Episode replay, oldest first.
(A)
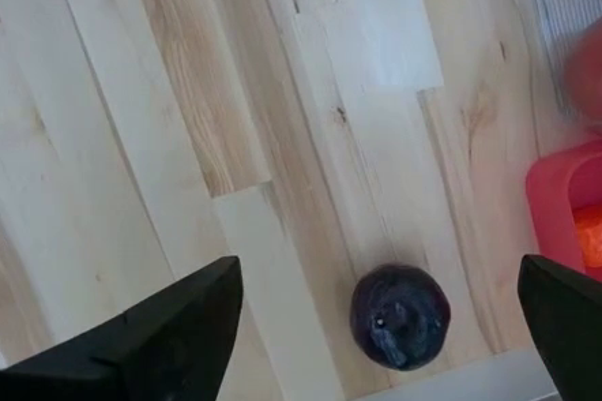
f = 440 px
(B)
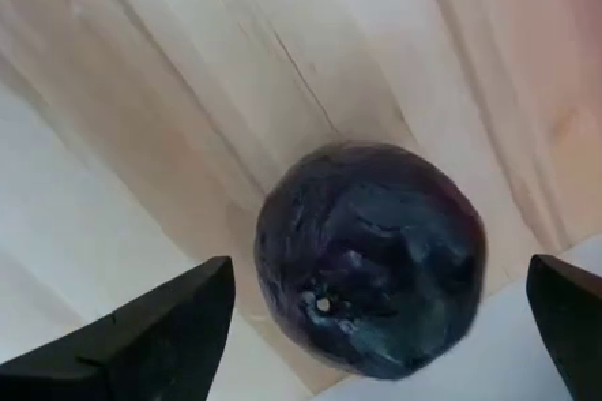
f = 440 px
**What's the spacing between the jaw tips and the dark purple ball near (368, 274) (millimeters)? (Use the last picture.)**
The dark purple ball near (368, 274) is 6 mm away.

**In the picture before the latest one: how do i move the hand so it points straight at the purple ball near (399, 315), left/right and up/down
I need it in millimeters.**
Just 26 mm right and 103 mm down.

